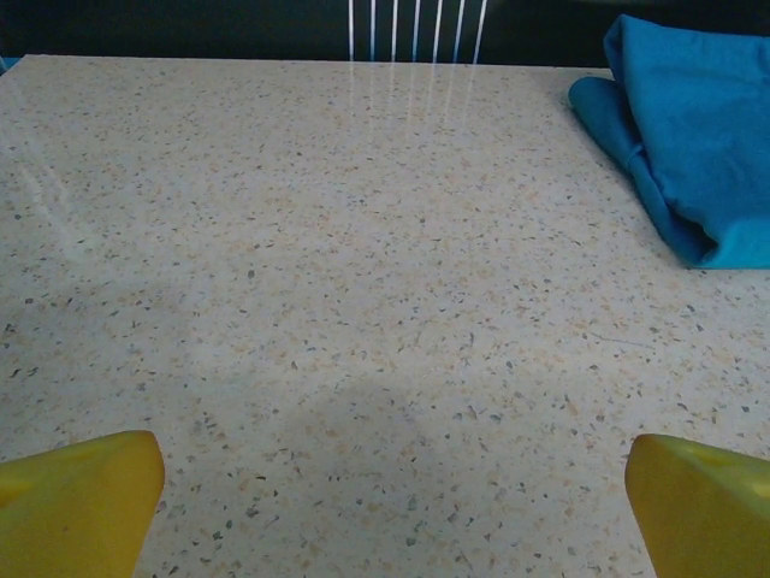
Wrist camera view: which way, up or down, to aim the gripper at the teal-blue cloth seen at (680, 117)?
Up, in its own frame.
Check: the teal-blue cloth lies to the left of the end effector? True or false?
False
how far away is the teal-blue cloth from the camera in this shot
[metres]
The teal-blue cloth sits about 0.280 meters away.
